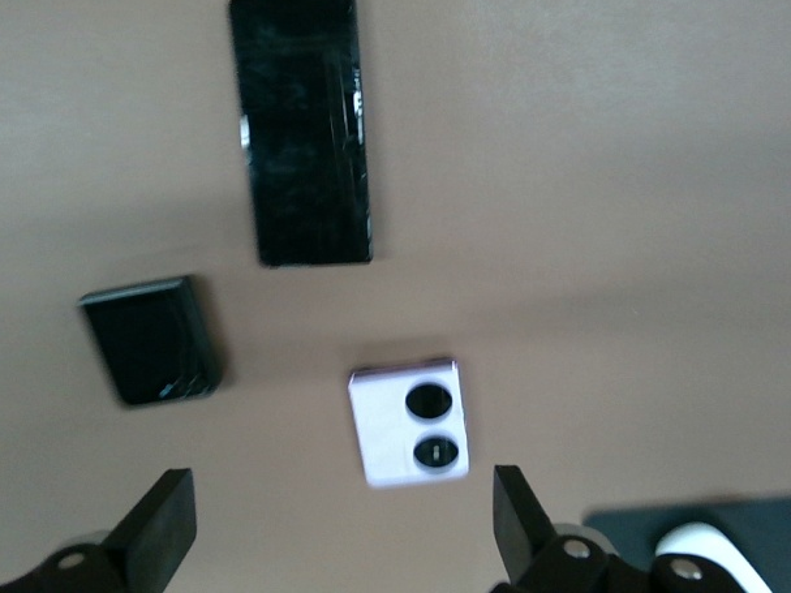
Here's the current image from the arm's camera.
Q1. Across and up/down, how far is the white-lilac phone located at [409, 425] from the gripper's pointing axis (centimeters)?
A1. right: 3.2 cm, down: 5.1 cm

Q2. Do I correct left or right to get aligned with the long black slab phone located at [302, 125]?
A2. left

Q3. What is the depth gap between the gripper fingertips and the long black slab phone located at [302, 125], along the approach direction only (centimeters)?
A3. 14.7 cm

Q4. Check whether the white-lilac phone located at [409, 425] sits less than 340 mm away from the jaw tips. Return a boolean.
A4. true

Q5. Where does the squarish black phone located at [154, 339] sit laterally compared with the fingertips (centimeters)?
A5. left: 13.9 cm

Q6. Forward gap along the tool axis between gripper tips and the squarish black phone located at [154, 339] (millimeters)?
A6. 172 mm

